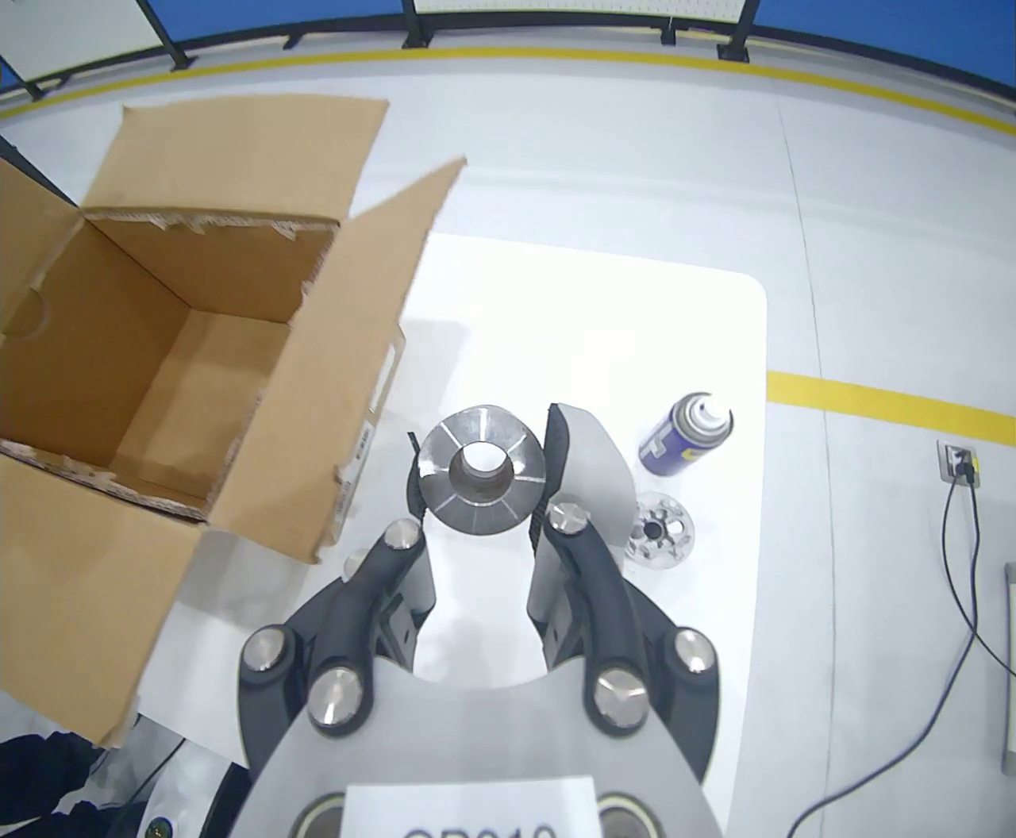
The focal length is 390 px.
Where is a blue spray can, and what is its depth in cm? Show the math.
Pixel: (685, 436)
Endpoints: (664, 419), (704, 454)
Apparent size = √((704 - 664)² + (454 - 419)²) = 53 px
True size ≈ 3.9 cm
Depth = focal length · true size / apparent size = 390 · 3.9 / 53 = 28.7 cm
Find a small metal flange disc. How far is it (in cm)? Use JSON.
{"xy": [659, 531], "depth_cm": 29.9}
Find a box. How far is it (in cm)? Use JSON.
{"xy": [159, 358], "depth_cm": 45.5}
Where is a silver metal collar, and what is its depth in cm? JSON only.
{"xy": [482, 445], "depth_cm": 11.1}
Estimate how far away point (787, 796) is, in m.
0.690
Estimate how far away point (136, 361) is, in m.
0.432
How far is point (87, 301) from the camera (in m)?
0.377
